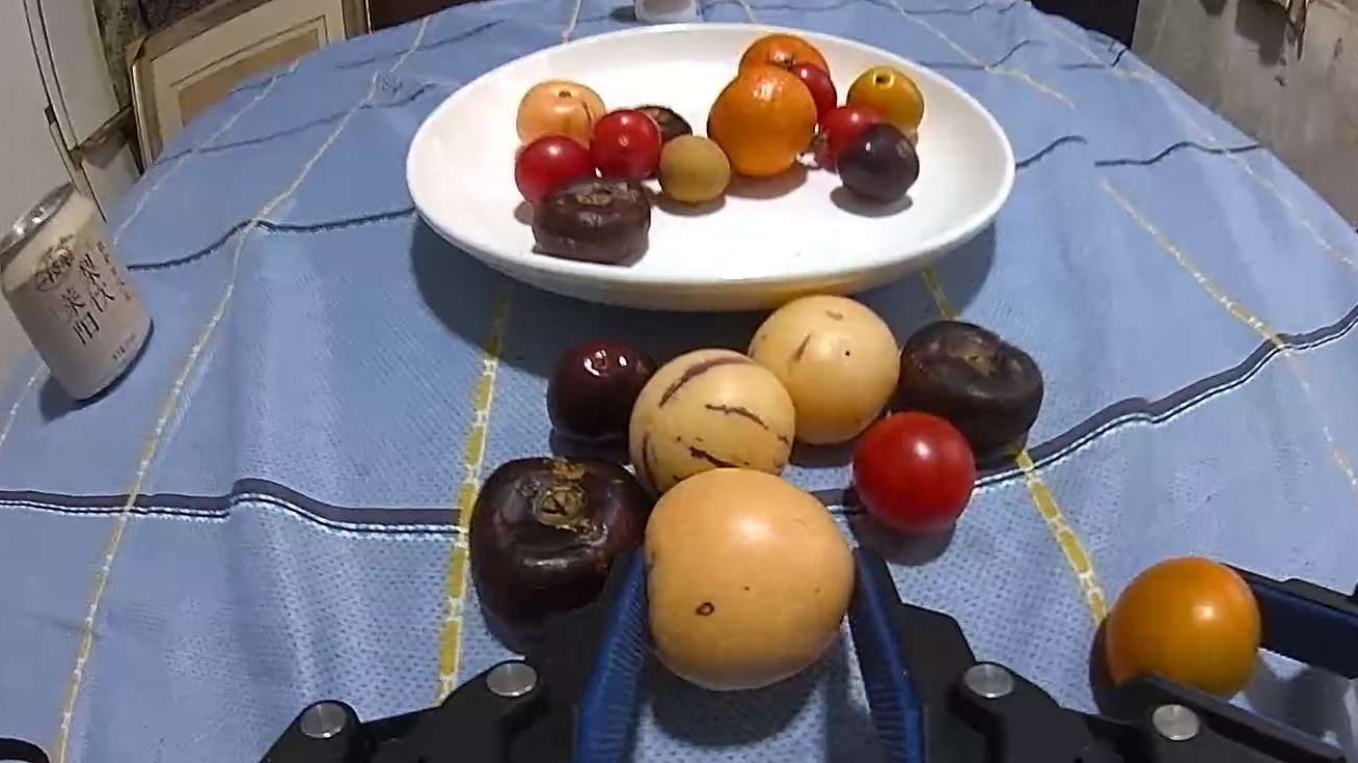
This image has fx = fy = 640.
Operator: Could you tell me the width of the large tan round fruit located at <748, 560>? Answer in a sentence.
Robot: I'd estimate 36 millimetres.
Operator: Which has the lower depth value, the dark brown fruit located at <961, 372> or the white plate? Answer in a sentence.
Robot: The dark brown fruit is nearer the lens.
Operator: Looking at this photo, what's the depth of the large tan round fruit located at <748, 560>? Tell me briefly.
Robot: Around 104 millimetres.
